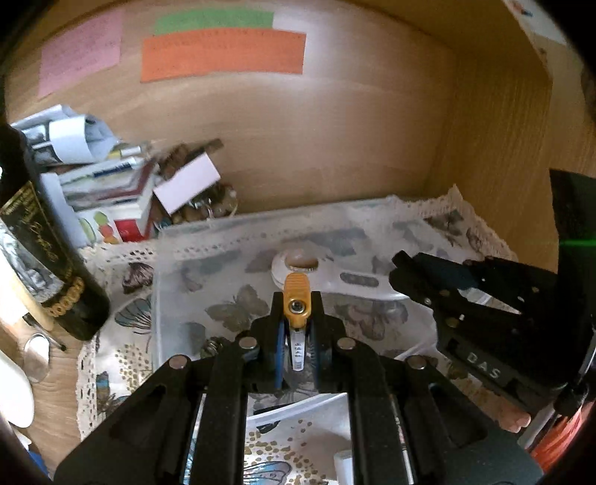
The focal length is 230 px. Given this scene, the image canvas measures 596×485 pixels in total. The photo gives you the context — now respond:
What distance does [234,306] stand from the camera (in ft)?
0.665

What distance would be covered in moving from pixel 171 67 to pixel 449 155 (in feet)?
1.602

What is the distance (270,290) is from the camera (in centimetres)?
22.2

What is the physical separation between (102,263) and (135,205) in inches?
3.00

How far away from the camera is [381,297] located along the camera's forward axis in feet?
0.693

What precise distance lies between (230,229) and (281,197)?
0.451ft

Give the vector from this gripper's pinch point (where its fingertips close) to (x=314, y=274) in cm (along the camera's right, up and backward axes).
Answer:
(1.4, 0.5, -7.0)

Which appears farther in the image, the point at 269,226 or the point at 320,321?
the point at 269,226

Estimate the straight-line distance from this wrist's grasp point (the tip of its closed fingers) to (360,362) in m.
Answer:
0.069

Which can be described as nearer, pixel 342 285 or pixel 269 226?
pixel 342 285

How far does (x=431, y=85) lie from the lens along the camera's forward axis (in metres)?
0.293

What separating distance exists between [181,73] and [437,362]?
16.29 inches

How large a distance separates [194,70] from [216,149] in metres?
0.111

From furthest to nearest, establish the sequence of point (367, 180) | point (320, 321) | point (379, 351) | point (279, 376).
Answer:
point (367, 180) → point (379, 351) → point (320, 321) → point (279, 376)

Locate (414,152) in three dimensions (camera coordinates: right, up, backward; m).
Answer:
(0.228, 0.173, -0.384)

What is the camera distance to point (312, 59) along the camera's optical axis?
23.0cm

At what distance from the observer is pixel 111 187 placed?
5.65 inches

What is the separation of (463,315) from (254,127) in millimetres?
297

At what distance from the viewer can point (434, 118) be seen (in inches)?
13.43

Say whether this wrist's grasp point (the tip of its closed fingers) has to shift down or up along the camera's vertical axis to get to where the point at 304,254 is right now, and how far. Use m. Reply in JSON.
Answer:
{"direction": "up", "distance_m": 0.022}

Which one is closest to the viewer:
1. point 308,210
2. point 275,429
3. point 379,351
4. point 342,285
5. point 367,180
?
point 275,429

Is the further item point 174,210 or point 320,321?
point 174,210

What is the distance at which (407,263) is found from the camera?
16.0 centimetres

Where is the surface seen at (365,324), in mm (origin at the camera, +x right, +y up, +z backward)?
(63, -79, -200)

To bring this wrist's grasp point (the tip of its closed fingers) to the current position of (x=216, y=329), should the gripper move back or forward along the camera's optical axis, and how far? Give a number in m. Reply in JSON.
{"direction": "forward", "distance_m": 0.050}

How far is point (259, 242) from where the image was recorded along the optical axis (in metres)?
0.272

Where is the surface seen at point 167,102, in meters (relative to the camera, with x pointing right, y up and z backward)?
(-0.158, 0.166, -0.206)
